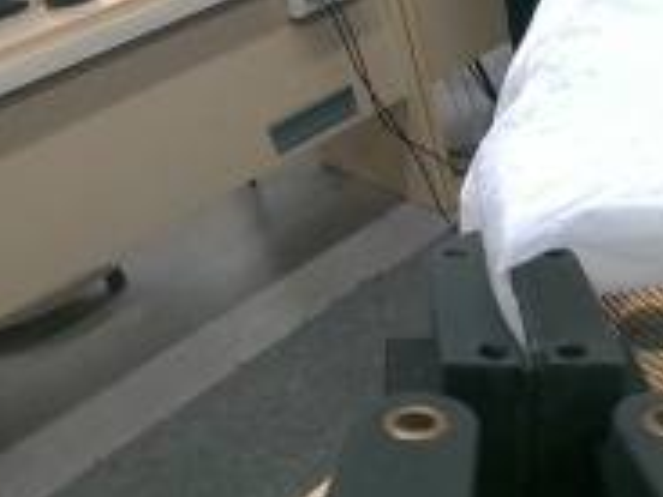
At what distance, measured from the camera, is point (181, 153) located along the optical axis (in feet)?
4.95

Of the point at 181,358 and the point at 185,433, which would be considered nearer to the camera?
the point at 185,433

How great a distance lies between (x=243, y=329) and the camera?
1.73 m

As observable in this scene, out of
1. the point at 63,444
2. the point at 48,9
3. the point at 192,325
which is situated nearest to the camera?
the point at 48,9

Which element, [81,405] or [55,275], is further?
[81,405]

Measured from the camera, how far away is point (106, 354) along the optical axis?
1.81m

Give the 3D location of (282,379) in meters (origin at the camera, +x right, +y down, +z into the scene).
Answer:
(-0.091, 0.258, 1.551)

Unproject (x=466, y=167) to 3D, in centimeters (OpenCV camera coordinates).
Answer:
(35.8, -21.2, 202.9)

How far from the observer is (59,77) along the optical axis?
1.34 m

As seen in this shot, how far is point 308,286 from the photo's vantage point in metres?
1.80

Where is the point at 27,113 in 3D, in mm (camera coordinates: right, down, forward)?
(-492, -221, 1337)

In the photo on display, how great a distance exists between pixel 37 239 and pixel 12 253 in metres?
0.05

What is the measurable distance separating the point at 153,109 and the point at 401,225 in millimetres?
697

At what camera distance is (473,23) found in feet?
5.78

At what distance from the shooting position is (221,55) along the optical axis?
1.48m

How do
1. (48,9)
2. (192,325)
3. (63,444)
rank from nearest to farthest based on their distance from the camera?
(48,9) < (63,444) < (192,325)

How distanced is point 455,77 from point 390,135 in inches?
26.50

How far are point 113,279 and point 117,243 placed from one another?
1.835ft

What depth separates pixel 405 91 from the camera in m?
1.73

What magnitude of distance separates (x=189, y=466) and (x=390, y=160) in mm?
930

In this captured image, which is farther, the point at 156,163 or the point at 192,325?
the point at 192,325

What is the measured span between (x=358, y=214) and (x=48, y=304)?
2.536ft

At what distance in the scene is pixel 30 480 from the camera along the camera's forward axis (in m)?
1.52
